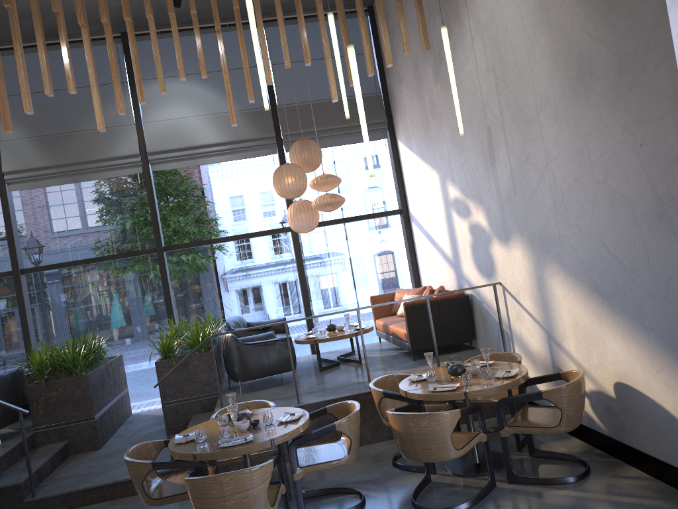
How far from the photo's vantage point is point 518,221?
5709 millimetres

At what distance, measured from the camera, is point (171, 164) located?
9.02 metres

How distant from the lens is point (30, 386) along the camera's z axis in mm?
6884

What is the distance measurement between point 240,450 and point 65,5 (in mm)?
6740

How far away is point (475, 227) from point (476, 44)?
2.02 m

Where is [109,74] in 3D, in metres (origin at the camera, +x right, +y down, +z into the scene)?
(-3.49, -2.73, 8.92)

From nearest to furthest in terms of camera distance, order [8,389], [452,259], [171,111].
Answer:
[8,389]
[452,259]
[171,111]

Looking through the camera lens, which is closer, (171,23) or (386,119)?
(171,23)

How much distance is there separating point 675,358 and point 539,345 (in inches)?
74.7

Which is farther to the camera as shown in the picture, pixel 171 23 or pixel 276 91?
pixel 276 91

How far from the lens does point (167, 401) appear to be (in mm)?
7095

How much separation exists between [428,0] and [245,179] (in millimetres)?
19780

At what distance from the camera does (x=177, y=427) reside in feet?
23.3

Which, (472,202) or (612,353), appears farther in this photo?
(472,202)

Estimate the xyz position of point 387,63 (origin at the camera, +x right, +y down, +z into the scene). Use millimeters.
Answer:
(547, -2169, 6691)

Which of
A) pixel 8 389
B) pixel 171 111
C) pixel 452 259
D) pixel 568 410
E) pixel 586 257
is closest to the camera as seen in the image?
pixel 568 410

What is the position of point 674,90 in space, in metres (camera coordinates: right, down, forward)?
(1.97, -0.96, 3.44)

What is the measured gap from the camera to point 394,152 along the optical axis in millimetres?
9479

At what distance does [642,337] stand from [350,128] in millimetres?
6188

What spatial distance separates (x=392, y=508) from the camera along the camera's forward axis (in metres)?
4.44

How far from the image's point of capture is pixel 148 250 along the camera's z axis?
8.93 m

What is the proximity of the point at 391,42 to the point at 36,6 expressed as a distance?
15.9 feet

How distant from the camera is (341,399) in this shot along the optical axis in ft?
19.7
